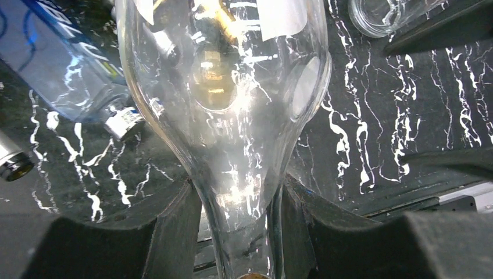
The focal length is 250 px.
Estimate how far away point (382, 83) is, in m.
0.404
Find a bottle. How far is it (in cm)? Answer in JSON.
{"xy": [48, 52], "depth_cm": 22.3}
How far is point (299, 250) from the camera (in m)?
0.084
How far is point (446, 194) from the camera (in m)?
0.428
